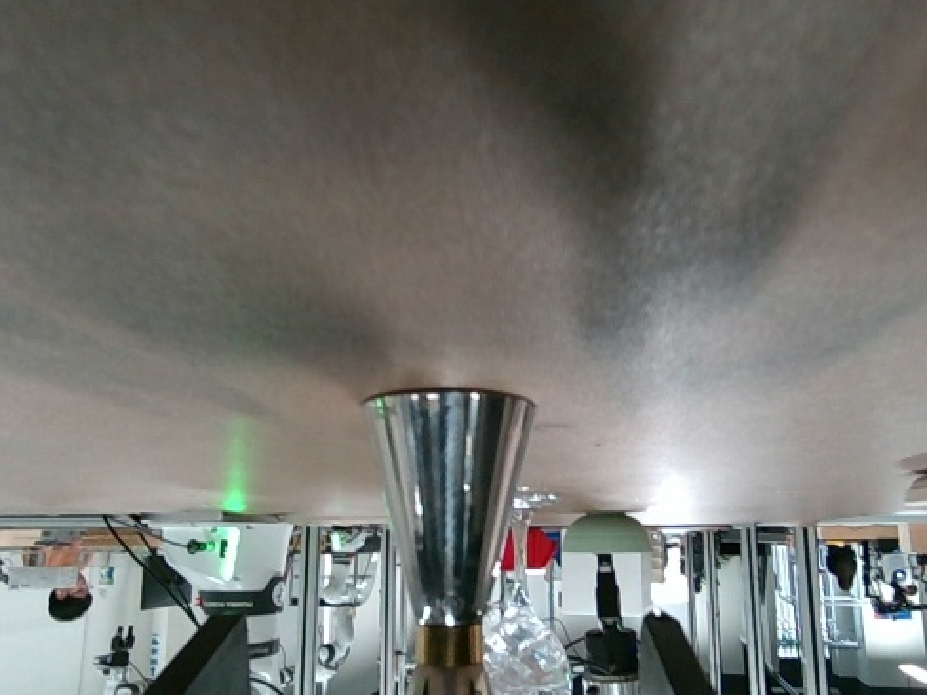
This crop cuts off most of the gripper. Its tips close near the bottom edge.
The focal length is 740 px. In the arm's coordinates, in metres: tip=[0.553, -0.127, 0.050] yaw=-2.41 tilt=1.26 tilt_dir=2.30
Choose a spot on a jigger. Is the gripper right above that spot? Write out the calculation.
Jigger: pixel (452, 444)
Going straight down, the gripper lands at: (440, 408)
Error right in the picture: about 0.003 m
Error up in the picture: about 0.017 m (as if seen from straight overhead; perspective puts the point's pixel below the landing spot)
Picture right, in the arm's axes = (cos(yaw), sin(yaw)) = (cos(-2.41), sin(-2.41)) = (-0.744, -0.668)
Picture up, in the arm's axes = (-sin(yaw), cos(yaw)) = (0.668, -0.744)
Move = error right * picture right + error up * picture up = 0.003 * (-0.744, -0.668) + 0.017 * (0.668, -0.744) = (0.009, -0.015) m
New position = tip + move = (0.553, -0.127) + (0.009, -0.015) = (0.562, -0.142) m
Distance to move = sqrt(0.009^2 + (-0.015)^2) = 0.017 m
Lined up (within 0.02 m)? 0.017 < 0.02, so yes
